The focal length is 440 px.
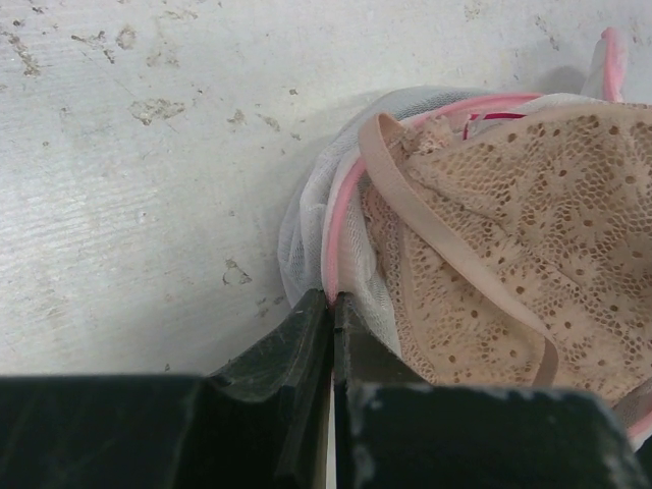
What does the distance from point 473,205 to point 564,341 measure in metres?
0.065

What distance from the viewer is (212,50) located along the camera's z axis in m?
0.208

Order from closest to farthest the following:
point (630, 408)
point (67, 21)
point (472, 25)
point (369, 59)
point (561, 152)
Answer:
1. point (561, 152)
2. point (630, 408)
3. point (67, 21)
4. point (369, 59)
5. point (472, 25)

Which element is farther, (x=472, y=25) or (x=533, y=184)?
(x=472, y=25)

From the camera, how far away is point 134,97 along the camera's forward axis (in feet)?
0.632

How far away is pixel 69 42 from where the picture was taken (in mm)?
184

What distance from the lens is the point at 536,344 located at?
0.514 ft

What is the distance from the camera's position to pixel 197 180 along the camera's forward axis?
20.1cm

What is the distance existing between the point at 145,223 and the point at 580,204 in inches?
6.64

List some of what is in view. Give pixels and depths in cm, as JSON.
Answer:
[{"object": "laundry bag", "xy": [307, 218], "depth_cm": 15.1}, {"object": "bra", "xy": [548, 234], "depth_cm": 15.0}]

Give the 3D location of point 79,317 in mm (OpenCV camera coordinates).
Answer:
(-97, 29, 178)

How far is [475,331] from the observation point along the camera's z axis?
6.11 inches

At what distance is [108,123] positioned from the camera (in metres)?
0.188

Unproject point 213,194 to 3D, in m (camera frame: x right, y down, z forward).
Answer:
(-0.051, -0.023, 0.203)

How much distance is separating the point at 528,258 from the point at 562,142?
41 mm

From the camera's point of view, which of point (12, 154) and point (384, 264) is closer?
point (384, 264)

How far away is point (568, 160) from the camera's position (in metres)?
0.138

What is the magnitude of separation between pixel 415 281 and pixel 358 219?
0.029 meters
